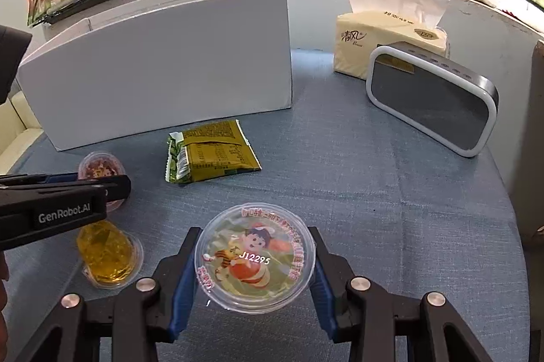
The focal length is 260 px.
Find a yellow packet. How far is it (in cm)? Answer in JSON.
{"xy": [211, 150], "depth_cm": 20.2}
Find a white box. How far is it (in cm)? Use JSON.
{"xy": [185, 54], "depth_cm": 20.5}
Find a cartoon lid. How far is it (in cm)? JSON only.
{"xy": [254, 260], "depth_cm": 9.2}
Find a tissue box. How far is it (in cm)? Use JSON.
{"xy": [363, 31], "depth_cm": 24.9}
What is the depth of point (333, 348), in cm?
10.6
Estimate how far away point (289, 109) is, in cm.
25.9
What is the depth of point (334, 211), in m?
0.168
